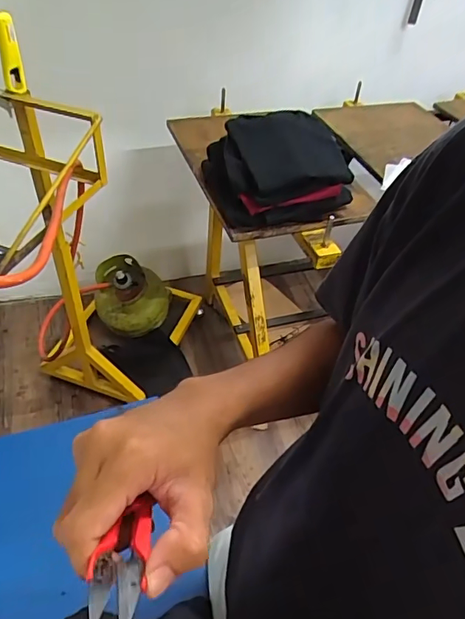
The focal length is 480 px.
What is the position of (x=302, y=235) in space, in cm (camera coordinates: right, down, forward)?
(16.8, -17.6, 113.7)

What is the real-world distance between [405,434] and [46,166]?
0.985 meters

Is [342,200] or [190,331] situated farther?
[190,331]

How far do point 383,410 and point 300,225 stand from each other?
2.935 feet

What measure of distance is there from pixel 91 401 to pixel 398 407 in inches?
59.94

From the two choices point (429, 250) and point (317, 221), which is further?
point (317, 221)

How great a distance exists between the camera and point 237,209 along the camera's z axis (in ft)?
3.536

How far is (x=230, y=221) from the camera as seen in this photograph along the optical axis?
1.079 meters

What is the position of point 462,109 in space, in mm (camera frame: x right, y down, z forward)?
(868, -757, 1806)

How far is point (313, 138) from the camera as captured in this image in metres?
1.102

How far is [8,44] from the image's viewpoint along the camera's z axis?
2.828 ft

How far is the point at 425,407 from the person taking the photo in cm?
26.0

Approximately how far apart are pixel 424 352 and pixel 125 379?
144.5 centimetres

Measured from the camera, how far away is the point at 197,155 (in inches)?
51.36

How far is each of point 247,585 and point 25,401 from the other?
4.771ft

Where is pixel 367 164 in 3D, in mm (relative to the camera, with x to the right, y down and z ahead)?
(406, -437, 1442)

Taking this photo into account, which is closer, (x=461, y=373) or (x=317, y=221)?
(x=461, y=373)

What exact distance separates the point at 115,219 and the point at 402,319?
171.9cm

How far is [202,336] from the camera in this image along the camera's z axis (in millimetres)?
1925

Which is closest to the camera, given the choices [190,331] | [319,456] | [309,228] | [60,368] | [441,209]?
[441,209]

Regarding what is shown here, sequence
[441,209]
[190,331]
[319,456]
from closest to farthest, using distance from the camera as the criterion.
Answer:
1. [441,209]
2. [319,456]
3. [190,331]

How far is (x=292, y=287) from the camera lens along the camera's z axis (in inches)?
86.55

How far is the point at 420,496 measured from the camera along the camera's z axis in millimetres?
261
